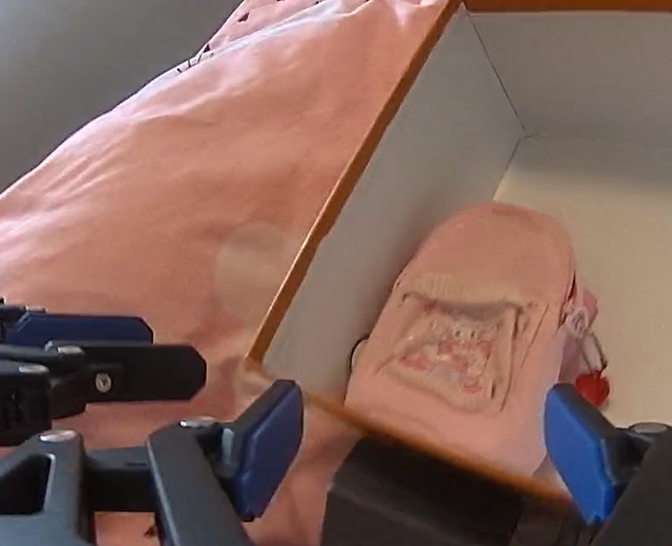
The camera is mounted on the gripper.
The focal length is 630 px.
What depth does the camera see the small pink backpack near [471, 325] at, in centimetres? 27.6
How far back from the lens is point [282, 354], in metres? 0.265
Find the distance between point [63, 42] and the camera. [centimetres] 125.1
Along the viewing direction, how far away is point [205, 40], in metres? 1.467
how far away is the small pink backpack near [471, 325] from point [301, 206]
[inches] 5.0
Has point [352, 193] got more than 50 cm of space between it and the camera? no
